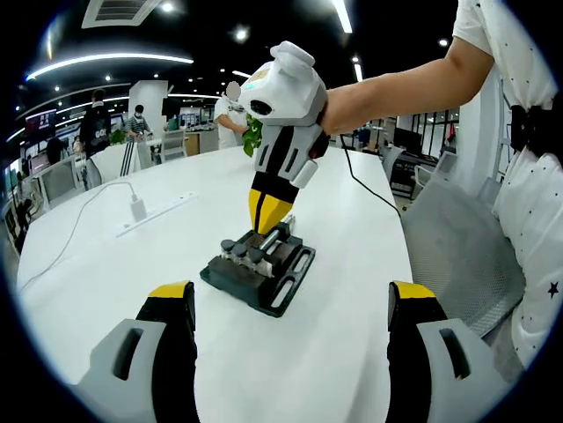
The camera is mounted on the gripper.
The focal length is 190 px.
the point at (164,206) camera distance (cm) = 45
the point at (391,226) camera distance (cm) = 44
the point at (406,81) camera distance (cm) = 15
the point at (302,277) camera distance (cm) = 27
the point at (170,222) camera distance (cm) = 38
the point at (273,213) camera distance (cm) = 20
